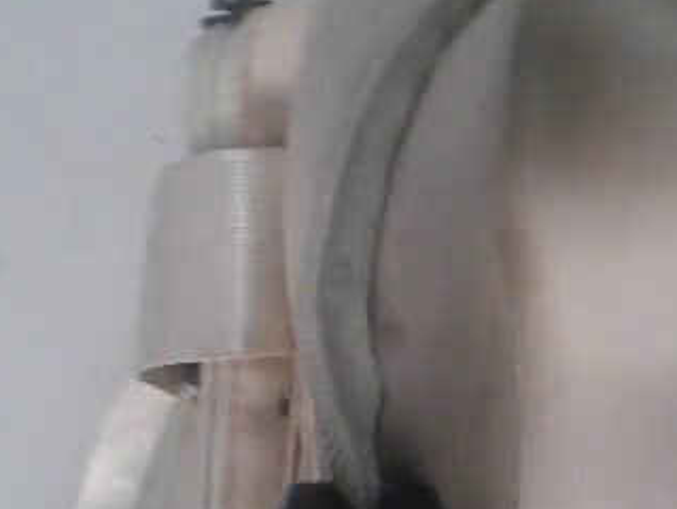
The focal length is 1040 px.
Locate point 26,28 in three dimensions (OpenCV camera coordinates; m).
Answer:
(-0.116, -0.084, 0.395)

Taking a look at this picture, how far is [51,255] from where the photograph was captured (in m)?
0.36

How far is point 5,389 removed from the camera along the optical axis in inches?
13.89

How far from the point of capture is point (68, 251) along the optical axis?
358 millimetres

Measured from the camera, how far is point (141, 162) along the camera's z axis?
357 millimetres

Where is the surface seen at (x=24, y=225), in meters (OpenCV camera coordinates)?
(-0.110, -0.010, 0.369)

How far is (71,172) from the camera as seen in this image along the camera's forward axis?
0.37 meters

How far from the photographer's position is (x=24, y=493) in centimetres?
33.9

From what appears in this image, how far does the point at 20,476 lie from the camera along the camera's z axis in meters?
0.34

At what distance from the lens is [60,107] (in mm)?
378

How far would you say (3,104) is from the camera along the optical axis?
0.39 meters
